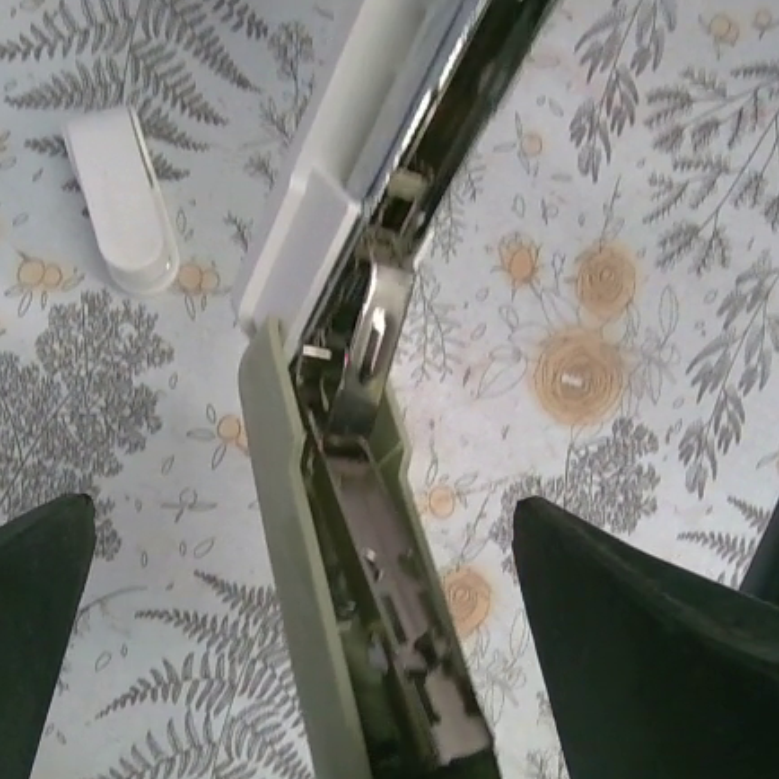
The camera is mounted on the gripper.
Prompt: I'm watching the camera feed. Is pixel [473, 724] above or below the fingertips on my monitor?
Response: below

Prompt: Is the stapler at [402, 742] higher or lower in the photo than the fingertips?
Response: lower

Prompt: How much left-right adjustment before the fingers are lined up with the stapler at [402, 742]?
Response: right by 0.7 inches

